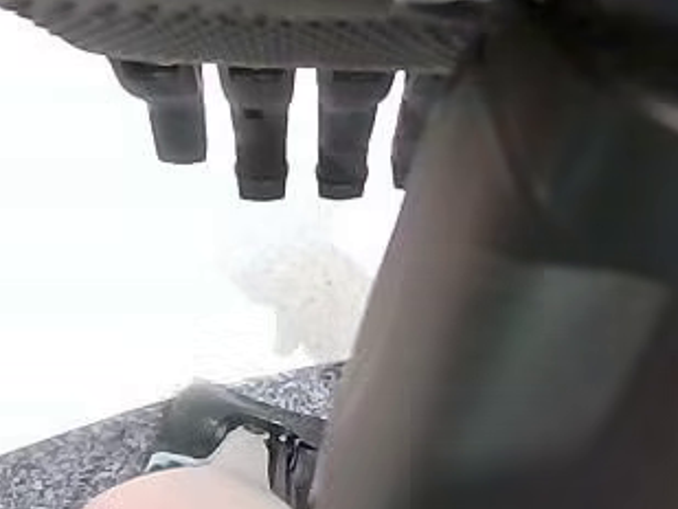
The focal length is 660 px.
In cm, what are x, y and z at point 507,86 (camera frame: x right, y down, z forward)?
(1.6, -1.7, 6.6)

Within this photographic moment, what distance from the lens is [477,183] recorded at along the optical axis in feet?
0.218

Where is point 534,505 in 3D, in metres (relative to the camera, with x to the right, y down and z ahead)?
(0.022, 0.029, 0.079)

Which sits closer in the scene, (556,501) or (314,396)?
(556,501)

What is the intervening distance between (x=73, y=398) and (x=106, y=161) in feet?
0.592

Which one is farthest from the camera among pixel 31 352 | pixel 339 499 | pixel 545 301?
pixel 31 352

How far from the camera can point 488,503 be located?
0.264 feet

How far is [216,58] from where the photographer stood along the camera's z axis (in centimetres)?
9.4

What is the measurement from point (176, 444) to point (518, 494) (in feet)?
1.376

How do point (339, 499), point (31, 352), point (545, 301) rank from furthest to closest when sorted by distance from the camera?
1. point (31, 352)
2. point (339, 499)
3. point (545, 301)

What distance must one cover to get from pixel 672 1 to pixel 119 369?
47.9 centimetres

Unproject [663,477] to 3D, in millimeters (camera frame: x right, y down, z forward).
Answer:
(35, 24, 75)

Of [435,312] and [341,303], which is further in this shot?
[341,303]

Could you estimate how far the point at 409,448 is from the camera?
83mm

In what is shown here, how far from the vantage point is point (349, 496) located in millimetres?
94

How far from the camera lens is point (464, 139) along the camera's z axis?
0.068 m

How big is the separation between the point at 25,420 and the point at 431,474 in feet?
1.525

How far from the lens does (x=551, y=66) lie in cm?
6.4

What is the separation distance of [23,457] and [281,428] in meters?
0.185

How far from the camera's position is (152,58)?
9.9cm

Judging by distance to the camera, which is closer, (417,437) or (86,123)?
(417,437)

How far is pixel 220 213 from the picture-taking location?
51.3 centimetres

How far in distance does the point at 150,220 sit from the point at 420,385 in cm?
45.2
